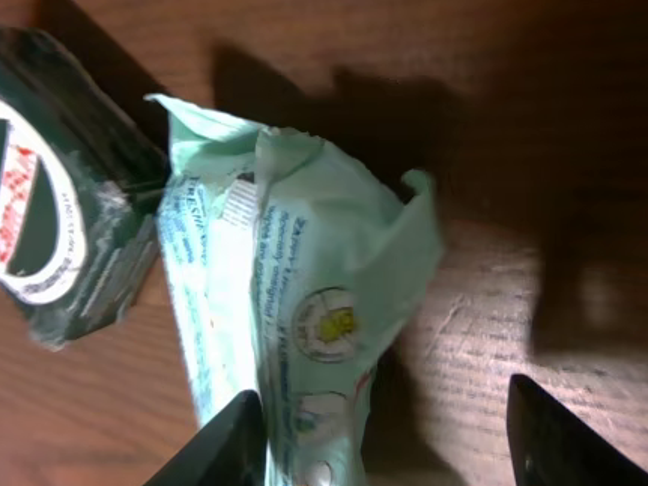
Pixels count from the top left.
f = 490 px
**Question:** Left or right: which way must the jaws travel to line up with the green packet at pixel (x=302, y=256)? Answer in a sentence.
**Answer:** The side of the gripper that the green packet at pixel (x=302, y=256) is on is the left.

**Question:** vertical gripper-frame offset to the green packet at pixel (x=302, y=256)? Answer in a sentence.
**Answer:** In the gripper frame, the vertical correction needed to align with the green packet at pixel (x=302, y=256) is 1.4 inches up.

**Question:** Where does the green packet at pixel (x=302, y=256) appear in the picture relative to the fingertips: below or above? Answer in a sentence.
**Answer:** In the picture, the green packet at pixel (x=302, y=256) is above the fingertips.

